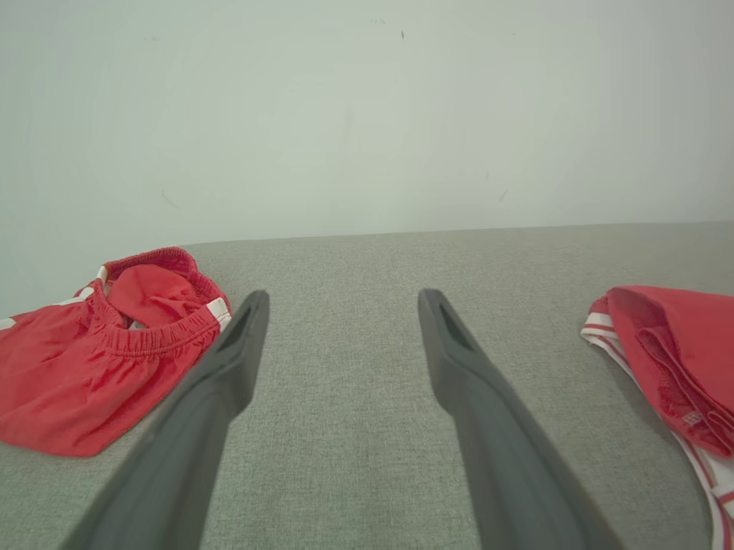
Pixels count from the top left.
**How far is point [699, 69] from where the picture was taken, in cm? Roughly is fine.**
60 cm

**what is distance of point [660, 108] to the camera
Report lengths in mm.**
624 mm

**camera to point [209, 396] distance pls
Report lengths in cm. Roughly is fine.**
7 cm

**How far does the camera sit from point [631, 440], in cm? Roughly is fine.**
22 cm

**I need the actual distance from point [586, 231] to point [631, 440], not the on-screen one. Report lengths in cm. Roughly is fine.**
33 cm

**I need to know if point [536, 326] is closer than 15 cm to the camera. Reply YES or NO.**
NO

